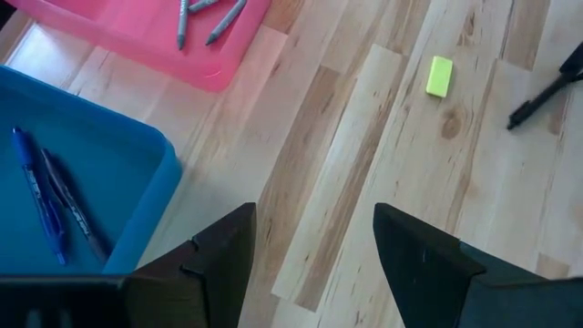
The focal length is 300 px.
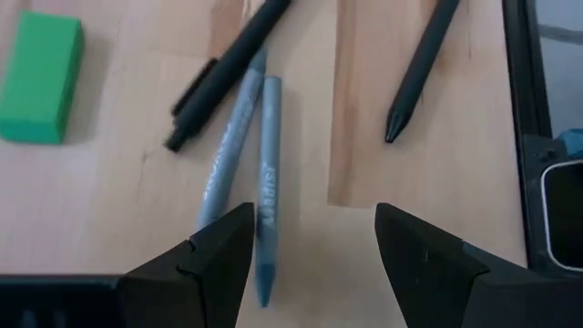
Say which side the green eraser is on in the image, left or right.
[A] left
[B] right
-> A
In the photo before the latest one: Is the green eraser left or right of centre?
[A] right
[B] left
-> A
